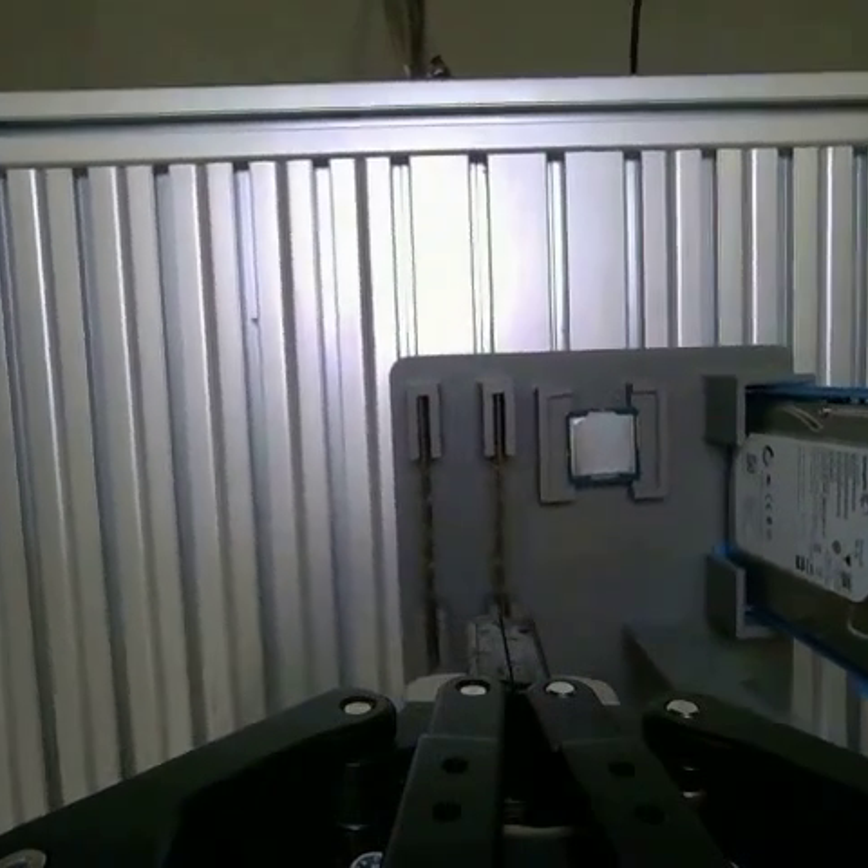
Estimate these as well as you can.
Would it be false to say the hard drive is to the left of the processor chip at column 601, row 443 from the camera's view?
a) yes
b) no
a)

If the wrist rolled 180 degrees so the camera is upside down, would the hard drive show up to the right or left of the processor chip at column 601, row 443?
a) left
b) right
a)

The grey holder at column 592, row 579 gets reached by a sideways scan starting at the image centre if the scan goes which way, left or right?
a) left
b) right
b)

